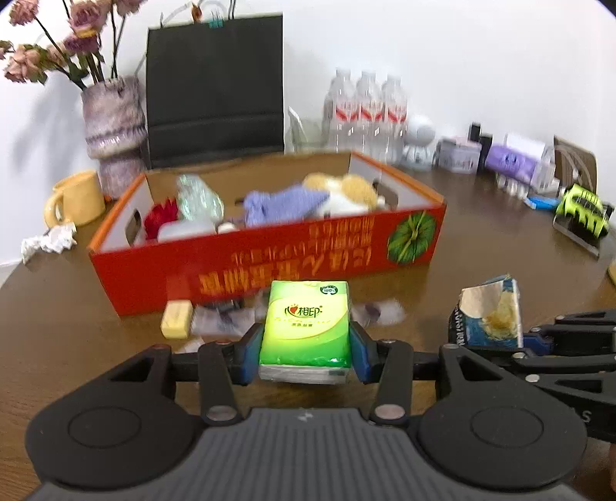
1. Would the spot at (164, 235) be more than 20 cm from the camera in this shot? Reply YES or NO.
YES
2. Tell me how far it is between the spot at (496, 392) and the spot at (181, 299). In cm, please.
23.3
3. Is the spot at (496, 392) further away from the camera than the spot at (332, 64)? Reply YES or NO.
NO
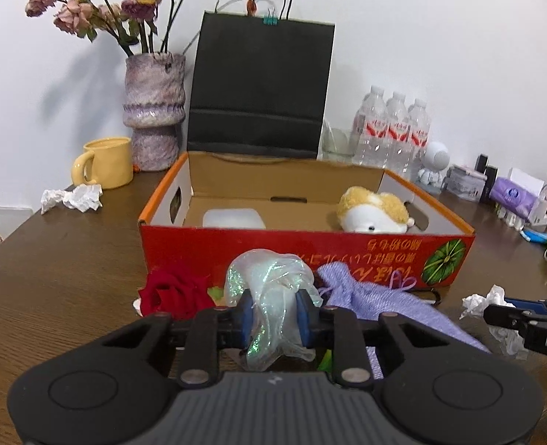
4. Would the spot at (206, 98) be more than 100 cm from the camera in this shot? Reply YES or NO.
NO
5. Tell me how far it is between the spot at (206, 98) and the spot at (449, 197). In cm, please.
63.4
6. Is the spot at (425, 56) further away from the camera than the spot at (200, 343)? Reply YES or NO.
YES
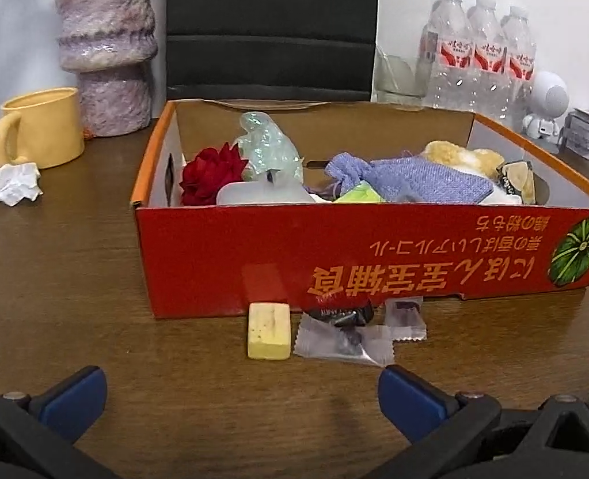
7. Would the spot at (550, 120) be more than 100 cm from the camera in this shot? Reply YES or NO.
NO
8. Tell me how far it is between the spot at (550, 120) and the spot at (460, 257). In cm, please.
56.9
9. Is the spot at (527, 225) further away from the camera than the spot at (182, 196)? Reply YES or NO.
NO
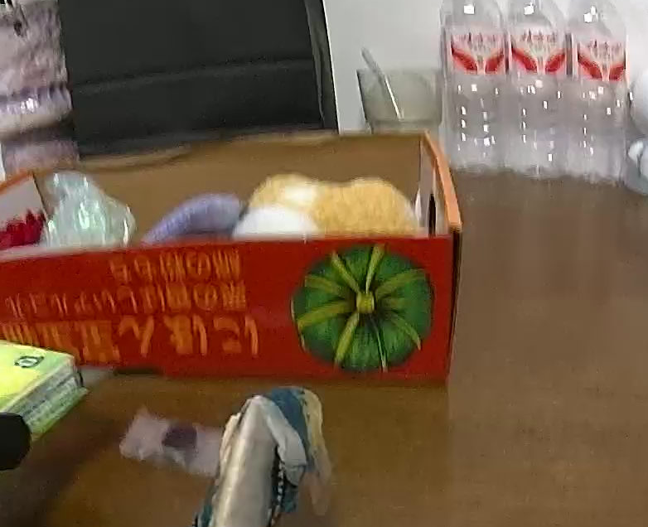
10. Would the spot at (361, 392) be more than 45 cm from the camera in this shot? Reply YES or NO.
NO
11. Tell me how far it is between the spot at (10, 414) and the spot at (283, 435). In cm, please.
10.3
12. Is the spot at (386, 326) further away from the camera than the spot at (10, 414)? Reply YES or NO.
YES
